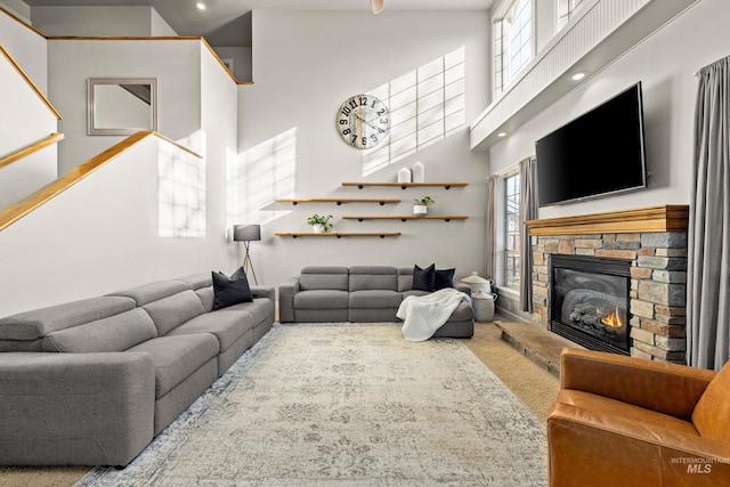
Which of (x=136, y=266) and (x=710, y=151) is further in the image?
(x=136, y=266)

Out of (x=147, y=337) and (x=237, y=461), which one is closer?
(x=237, y=461)

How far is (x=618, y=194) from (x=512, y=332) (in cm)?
174

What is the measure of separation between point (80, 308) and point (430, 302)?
3.41m

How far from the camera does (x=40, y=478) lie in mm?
1881

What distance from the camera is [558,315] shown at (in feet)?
13.4

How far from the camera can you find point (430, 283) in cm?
561

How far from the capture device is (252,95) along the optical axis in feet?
21.4

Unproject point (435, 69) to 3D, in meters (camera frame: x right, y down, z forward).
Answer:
(1.18, -2.93, 6.54)

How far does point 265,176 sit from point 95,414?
5030mm

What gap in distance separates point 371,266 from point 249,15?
469cm

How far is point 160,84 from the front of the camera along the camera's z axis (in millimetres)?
5160

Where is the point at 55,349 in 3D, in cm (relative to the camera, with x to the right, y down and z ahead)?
(-176, 60, 222)

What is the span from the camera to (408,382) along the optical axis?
123 inches

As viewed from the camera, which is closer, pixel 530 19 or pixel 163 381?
pixel 163 381

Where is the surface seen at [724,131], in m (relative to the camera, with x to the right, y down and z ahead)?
(2.06, -0.64, 2.22)

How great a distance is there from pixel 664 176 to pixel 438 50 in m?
4.72

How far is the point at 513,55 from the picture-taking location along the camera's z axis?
18.8 feet

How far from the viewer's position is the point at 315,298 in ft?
17.4

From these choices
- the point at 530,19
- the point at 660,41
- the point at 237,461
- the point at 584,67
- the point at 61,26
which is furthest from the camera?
the point at 61,26

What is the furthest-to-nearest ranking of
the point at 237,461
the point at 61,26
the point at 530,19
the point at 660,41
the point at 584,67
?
the point at 61,26, the point at 530,19, the point at 584,67, the point at 660,41, the point at 237,461

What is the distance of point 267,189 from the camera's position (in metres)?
6.54

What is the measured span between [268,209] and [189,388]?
167 inches
